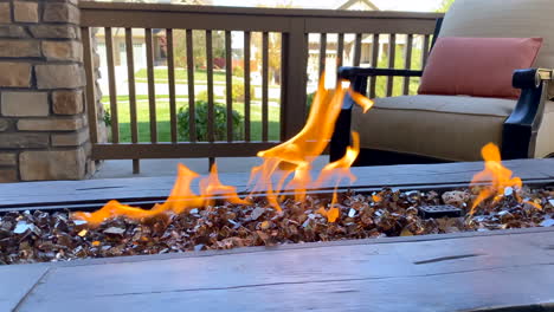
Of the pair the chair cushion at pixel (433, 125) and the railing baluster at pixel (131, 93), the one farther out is the railing baluster.
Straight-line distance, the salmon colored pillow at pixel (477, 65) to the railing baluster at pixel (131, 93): 164.3 centimetres.
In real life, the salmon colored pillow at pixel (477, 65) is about 51.9 centimetres long.
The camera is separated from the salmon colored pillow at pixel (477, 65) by 269.2 centimetres.
